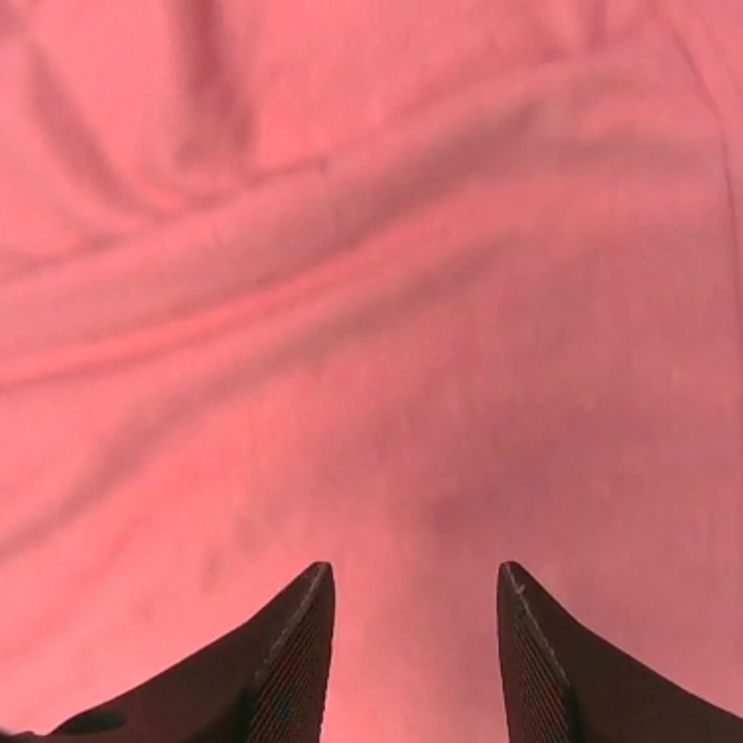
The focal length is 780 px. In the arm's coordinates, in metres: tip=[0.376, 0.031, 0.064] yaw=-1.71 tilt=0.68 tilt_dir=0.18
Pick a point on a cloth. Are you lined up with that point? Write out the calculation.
Cloth: pixel (190, 300)
Spot straight below the gripper: (468, 507)
Error right in the image ≈ -0.075 m
Error up in the image ≈ 0.052 m
Image right, in the arm's axes = (cos(yaw), sin(yaw)) = (cos(-1.71), sin(-1.71)) = (-0.139, -0.990)
Image up, in the arm's axes = (-sin(yaw), cos(yaw)) = (0.990, -0.139)
Move = error right · image right + error up · image up = -0.075 · (-0.139, -0.990) + 0.052 · (0.990, -0.139) = (0.062, 0.067) m
Goal = tip + move = (0.376, 0.031) + (0.062, 0.067) = (0.438, 0.098) m
Distance to move = √(0.062² + 0.067²) = 0.091 m
Lined up (within 0.02 m)? 0.091 ≥ 0.02, so no
